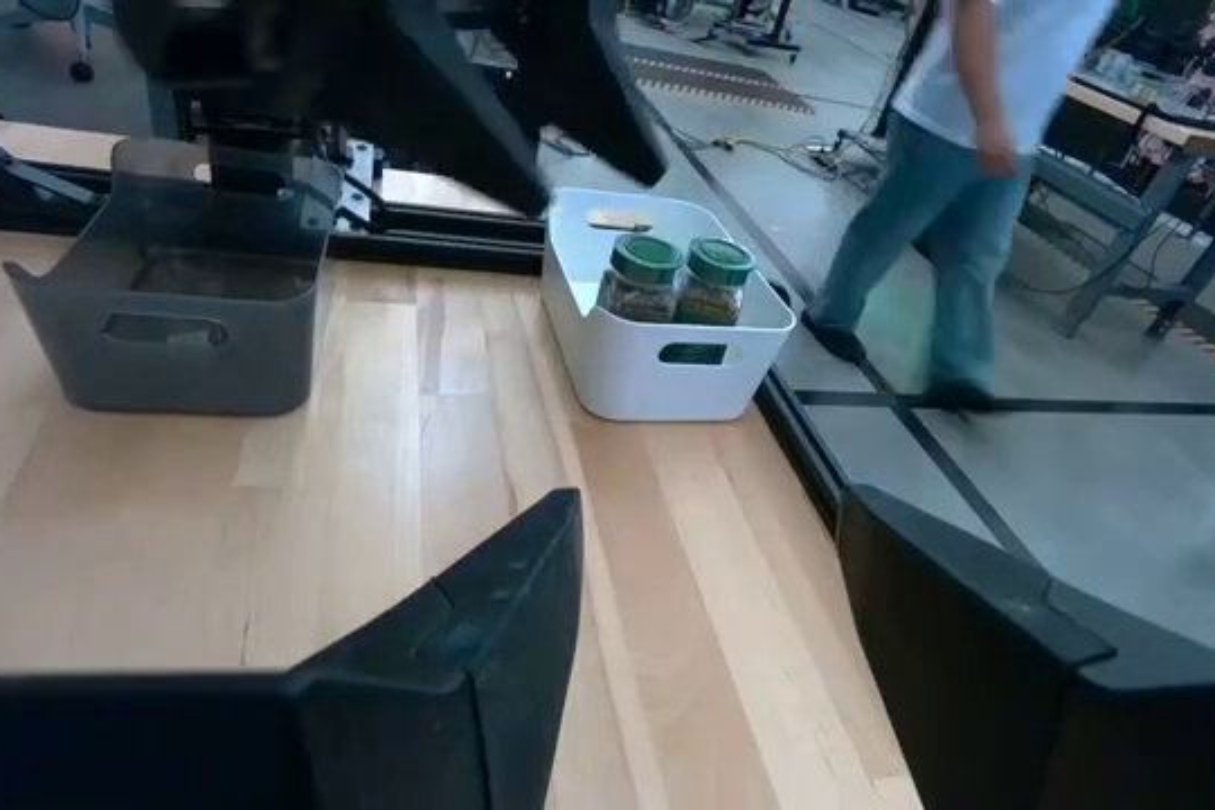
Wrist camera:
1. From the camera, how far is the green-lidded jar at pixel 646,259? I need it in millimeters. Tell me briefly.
Roughly 439 mm.
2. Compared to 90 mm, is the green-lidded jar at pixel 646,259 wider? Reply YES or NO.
NO
